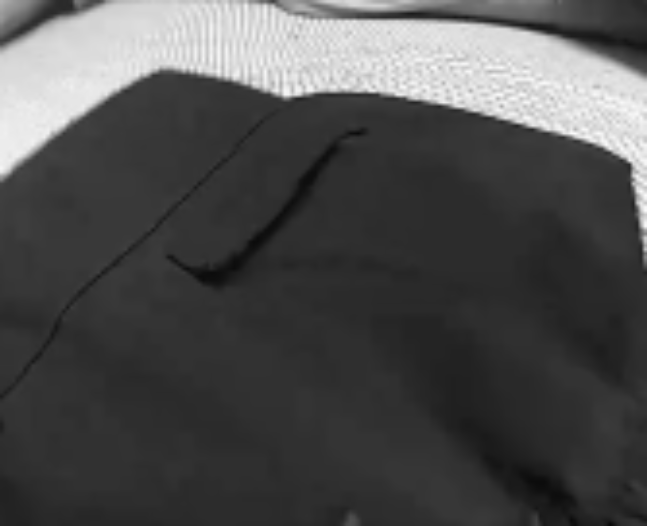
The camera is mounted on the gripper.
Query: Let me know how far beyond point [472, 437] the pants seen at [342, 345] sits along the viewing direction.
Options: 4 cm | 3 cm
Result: 3 cm
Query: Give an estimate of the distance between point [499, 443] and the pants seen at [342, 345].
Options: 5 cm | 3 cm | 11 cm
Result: 5 cm
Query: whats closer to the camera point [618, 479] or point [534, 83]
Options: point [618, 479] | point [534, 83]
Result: point [618, 479]
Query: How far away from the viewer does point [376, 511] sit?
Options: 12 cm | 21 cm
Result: 12 cm
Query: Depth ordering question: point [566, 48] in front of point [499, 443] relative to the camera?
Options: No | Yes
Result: No
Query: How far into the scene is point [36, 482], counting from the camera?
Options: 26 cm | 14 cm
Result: 14 cm
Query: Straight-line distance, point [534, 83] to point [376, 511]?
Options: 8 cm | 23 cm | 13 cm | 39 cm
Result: 39 cm
